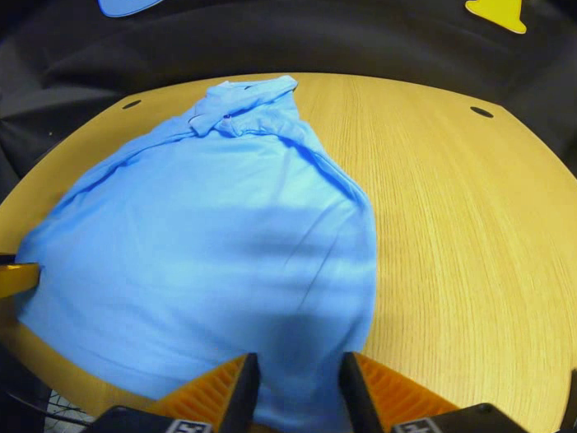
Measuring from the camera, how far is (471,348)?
112 millimetres

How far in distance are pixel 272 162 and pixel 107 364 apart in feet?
0.78

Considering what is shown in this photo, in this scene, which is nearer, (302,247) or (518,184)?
(302,247)

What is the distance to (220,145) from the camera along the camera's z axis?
28.2 cm

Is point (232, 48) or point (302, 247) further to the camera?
point (232, 48)

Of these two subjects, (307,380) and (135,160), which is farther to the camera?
(135,160)

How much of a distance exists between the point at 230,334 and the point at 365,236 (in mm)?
115

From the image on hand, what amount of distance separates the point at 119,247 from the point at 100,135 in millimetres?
397

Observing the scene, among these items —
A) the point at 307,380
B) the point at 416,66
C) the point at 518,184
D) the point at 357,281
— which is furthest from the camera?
the point at 416,66

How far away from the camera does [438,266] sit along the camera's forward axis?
0.16m

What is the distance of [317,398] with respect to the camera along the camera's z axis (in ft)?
0.35

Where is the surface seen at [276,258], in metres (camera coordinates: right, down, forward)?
(-0.008, 0.031, 0.170)

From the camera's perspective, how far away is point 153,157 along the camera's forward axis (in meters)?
0.28

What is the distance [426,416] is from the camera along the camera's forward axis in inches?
2.29

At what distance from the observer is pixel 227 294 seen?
153 mm

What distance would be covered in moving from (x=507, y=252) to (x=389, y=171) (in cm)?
13.6

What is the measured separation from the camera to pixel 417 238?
17.5cm

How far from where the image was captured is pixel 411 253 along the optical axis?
0.17m

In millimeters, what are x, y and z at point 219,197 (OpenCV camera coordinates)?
(-58, -19, 217)

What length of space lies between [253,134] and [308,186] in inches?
4.85

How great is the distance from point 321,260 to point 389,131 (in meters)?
0.23

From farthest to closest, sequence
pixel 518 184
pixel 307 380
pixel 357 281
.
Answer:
pixel 518 184
pixel 357 281
pixel 307 380

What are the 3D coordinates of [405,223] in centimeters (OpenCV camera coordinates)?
(8.9, 0.4, 18.6)
